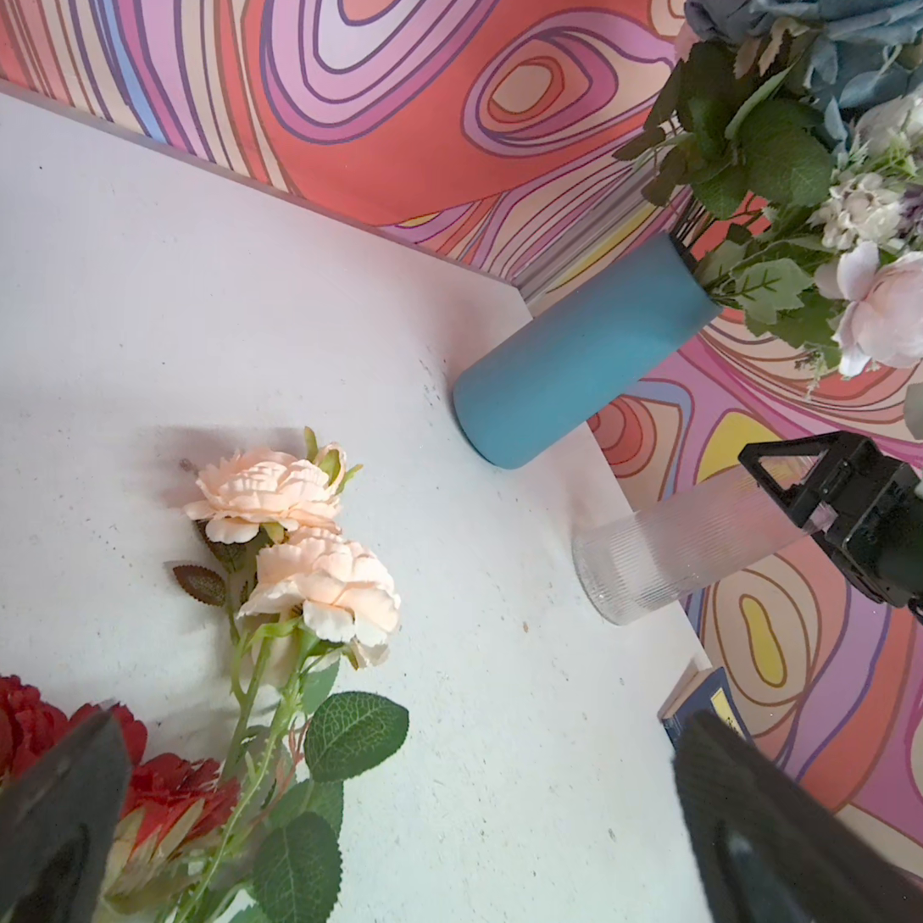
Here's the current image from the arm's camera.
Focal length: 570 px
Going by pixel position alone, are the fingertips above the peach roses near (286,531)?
no
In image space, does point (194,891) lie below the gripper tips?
yes
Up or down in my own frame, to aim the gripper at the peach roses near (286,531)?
down
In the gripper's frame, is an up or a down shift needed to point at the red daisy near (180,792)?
down
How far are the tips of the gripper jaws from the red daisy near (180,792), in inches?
4.6 inches
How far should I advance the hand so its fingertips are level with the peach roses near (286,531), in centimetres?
15.5 centimetres
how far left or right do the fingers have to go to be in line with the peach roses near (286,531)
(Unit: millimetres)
51 millimetres to the left
